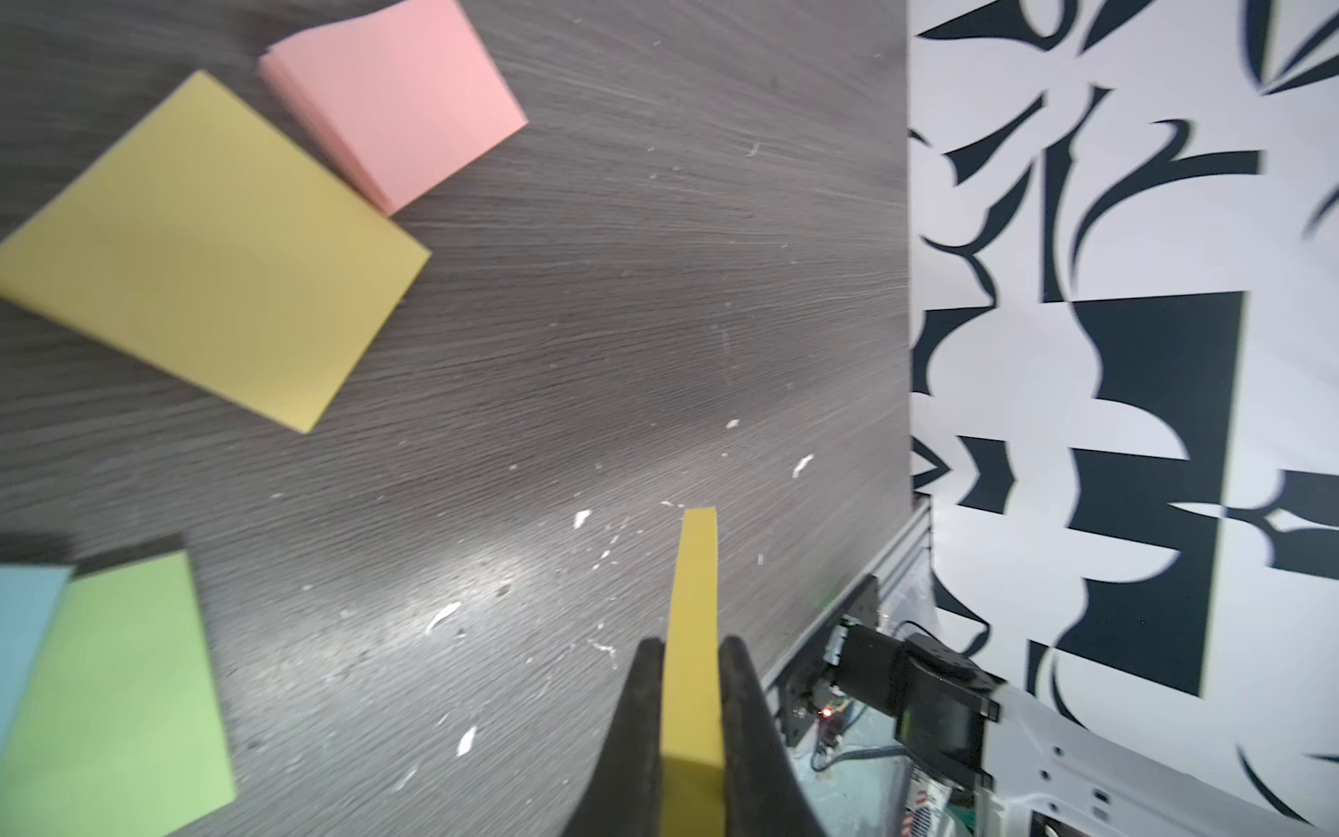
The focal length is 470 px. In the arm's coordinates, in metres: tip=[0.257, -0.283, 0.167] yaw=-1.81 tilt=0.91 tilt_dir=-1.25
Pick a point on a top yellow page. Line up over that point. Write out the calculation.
Top yellow page: at (206, 251)
Going straight down, the gripper lands at: (421, 525)
Error right in the picture ≈ -0.061 m
Error up in the picture ≈ 0.092 m
Picture right, in the arm's axes = (cos(yaw), sin(yaw)) = (cos(-1.81), sin(-1.81)) = (-0.237, -0.972)
Picture up, in the arm's axes = (-sin(yaw), cos(yaw)) = (0.972, -0.237)
Move = error right · picture right + error up · picture up = -0.061 · (-0.237, -0.972) + 0.092 · (0.972, -0.237) = (0.104, 0.037) m
New position = tip + move = (0.257, -0.283) + (0.104, 0.037) = (0.361, -0.246) m
Distance to move = √(0.104² + 0.037²) = 0.110 m
Lined up to begin with (within 0.02 m)? 0.110 ≥ 0.02, so no
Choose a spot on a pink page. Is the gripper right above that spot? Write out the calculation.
Pink page: at (392, 85)
Going straight down, the gripper lands at: (421, 525)
Error right in the picture ≈ -0.011 m
Error up in the picture ≈ 0.156 m
Picture right, in the arm's axes = (cos(yaw), sin(yaw)) = (cos(-1.81), sin(-1.81)) = (-0.237, -0.972)
Picture up, in the arm's axes = (-sin(yaw), cos(yaw)) = (0.972, -0.237)
Move = error right · picture right + error up · picture up = -0.011 · (-0.237, -0.972) + 0.156 · (0.972, -0.237) = (0.154, -0.026) m
New position = tip + move = (0.257, -0.283) + (0.154, -0.026) = (0.411, -0.309) m
Distance to move = √(0.154² + (-0.026)²) = 0.156 m
Lined up (within 0.02 m)? 0.156 ≥ 0.02, so no
